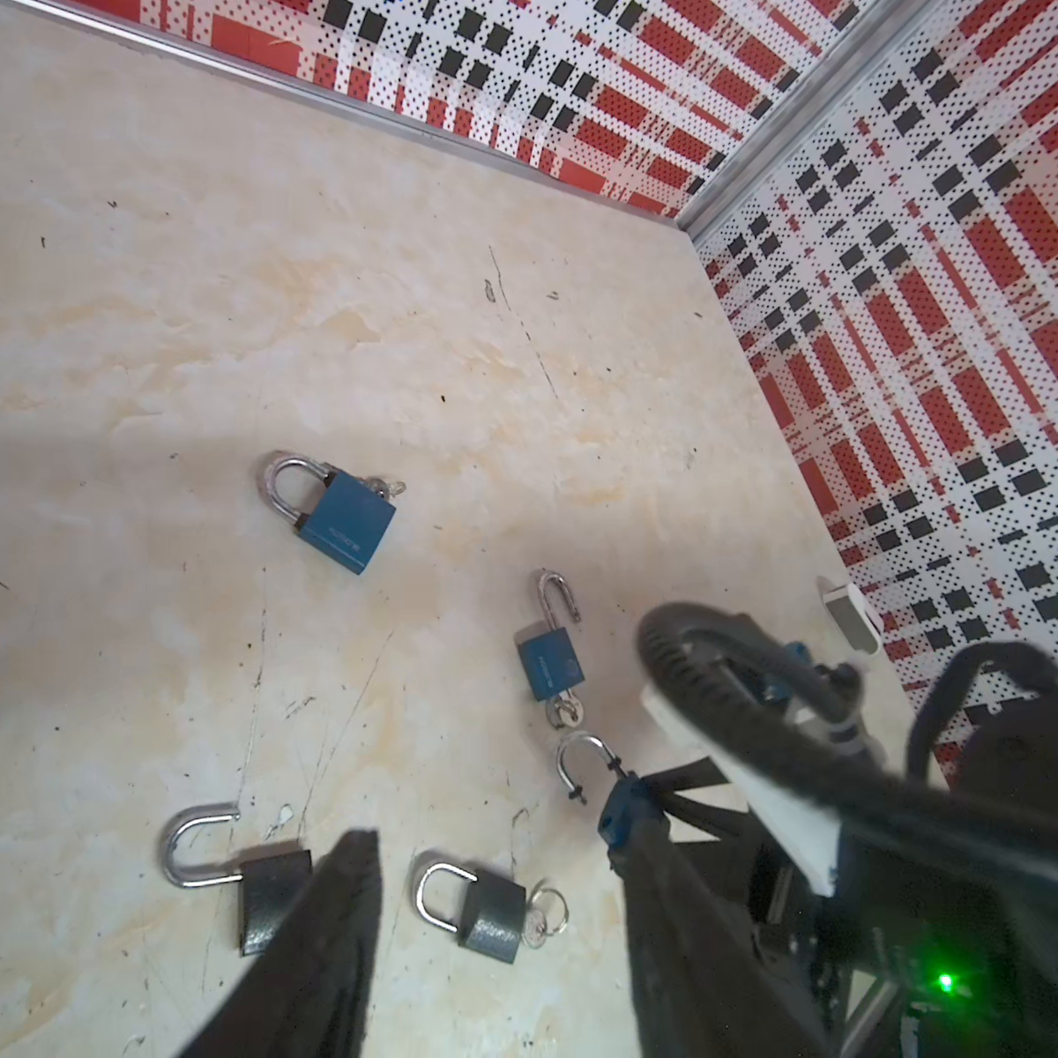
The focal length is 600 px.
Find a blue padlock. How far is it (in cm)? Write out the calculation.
Pixel: (545, 651)
Edge pixels: (546, 569), (553, 723)
Size in pixels = sqrt((553 - 546)**2 + (723 - 569)**2) = 154 px
Physical size ~ 9.5 cm
Distance from the camera = focal length * physical size / size in pixels = 600 * 9.5 / 154 = 37.0 cm
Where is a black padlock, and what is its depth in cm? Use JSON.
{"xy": [492, 916], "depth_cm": 28.8}
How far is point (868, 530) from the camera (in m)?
0.692
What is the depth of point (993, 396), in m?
0.594
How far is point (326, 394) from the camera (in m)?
0.368
